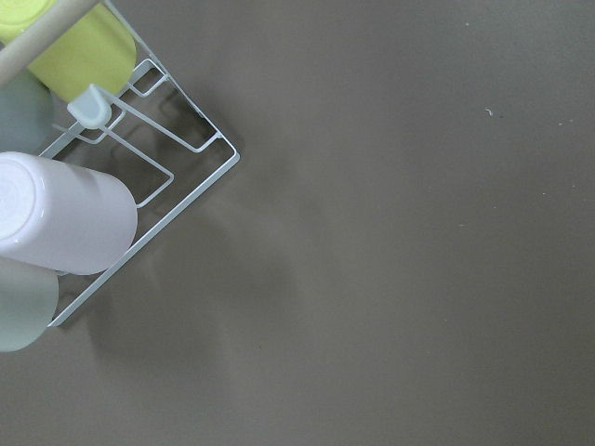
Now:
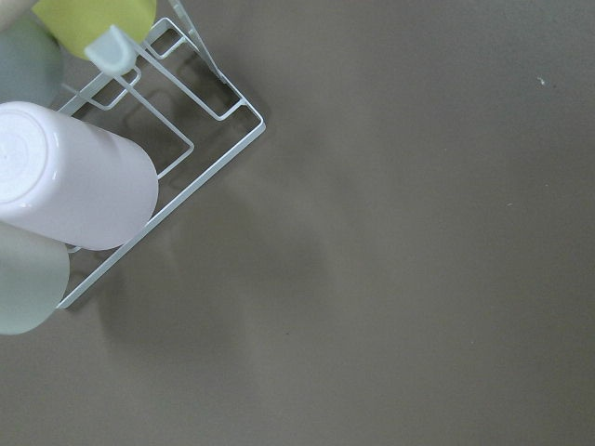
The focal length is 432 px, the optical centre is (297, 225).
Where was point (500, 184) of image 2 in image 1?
[453, 206]
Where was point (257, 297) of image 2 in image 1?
[233, 314]
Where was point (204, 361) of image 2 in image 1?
[184, 374]
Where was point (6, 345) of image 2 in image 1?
[4, 361]
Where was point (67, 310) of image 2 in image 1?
[59, 328]
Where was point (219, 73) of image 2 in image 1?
[197, 109]
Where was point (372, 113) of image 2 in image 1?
[336, 143]
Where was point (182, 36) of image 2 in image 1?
[164, 75]
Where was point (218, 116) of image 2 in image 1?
[196, 149]
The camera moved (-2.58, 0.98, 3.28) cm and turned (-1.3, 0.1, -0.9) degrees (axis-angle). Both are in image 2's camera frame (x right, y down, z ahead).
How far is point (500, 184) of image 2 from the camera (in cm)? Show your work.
In image 1: (453, 206)
Lens distortion: small
With the camera's turn undone = (453, 206) rotated by (1.3, -0.1, 0.9) degrees = (453, 199)
Disparity in x = 453 - 500 = -47 px
Pixels from centre = 453 - 297 = 156 px
Depth = (focal length × move right - pixels from centre × move ahead) / disparity = (432 × (-2.58) - 156 × 3.28) / (-47) = (-1114.56 - 511.68) / (-47) = -1626.24 / (-47) = 34.6 cm
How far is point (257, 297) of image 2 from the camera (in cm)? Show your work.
In image 1: (233, 314)
Lens distortion: small
With the camera's turn undone = (233, 314) rotated by (1.3, -0.1, 0.9) degrees = (231, 303)
Disparity in x = 231 - 257 = -26 px
Pixels from centre = 231 - 297 = -66 px
Depth = (focal length × move right - pixels from centre × move ahead) / disparity = (432 × (-2.58) - (-66) × 3.28) / (-26) = (-1114.56 - (-216.48)) / (-26) = -898.08 / (-26) = 34.5 cm
